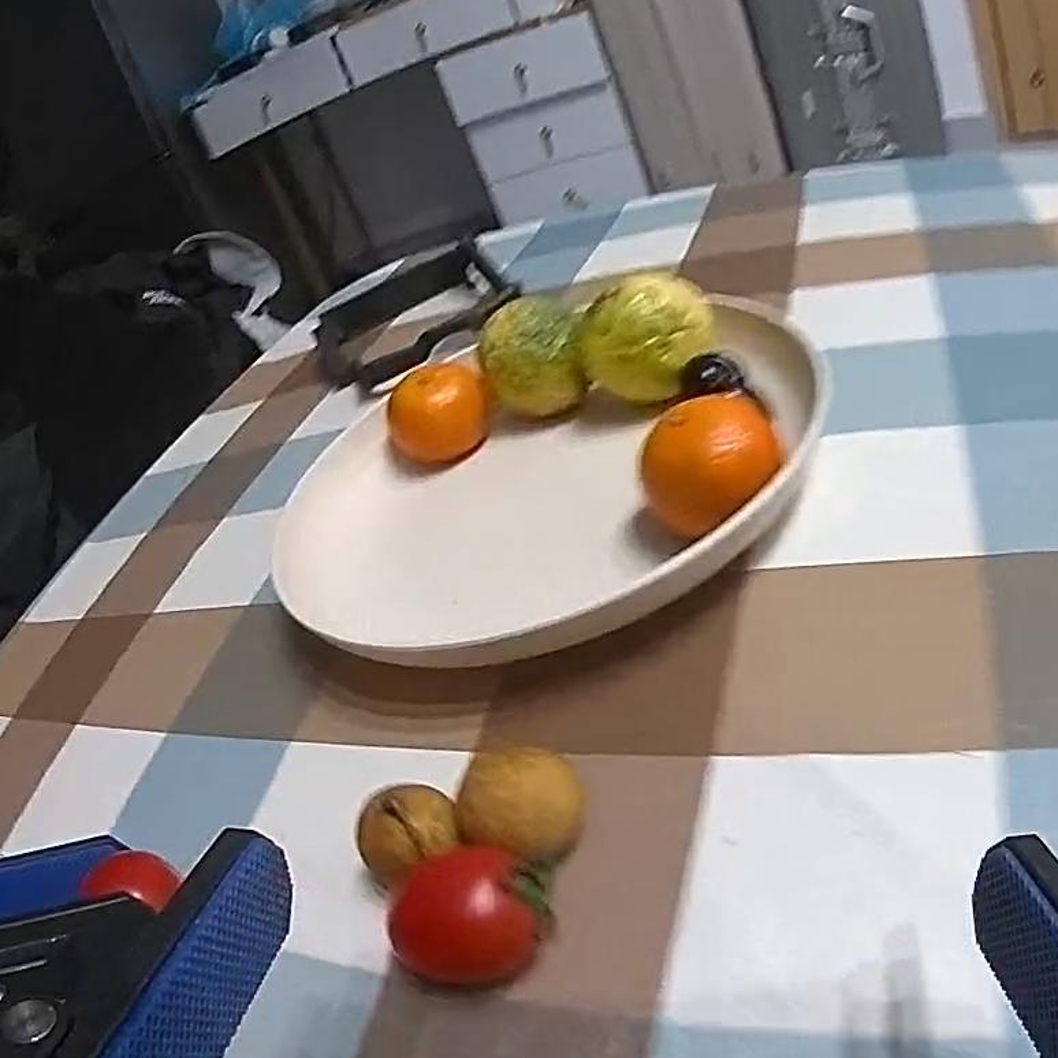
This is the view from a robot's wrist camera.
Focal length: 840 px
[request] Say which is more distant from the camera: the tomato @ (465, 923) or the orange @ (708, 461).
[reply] the orange
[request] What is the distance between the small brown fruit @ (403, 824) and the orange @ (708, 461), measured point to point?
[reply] around 11.9 cm
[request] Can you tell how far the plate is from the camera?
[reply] around 26.6 cm
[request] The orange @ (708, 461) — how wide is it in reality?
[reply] around 4.0 cm
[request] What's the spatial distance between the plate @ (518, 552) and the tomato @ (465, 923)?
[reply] around 14.0 cm
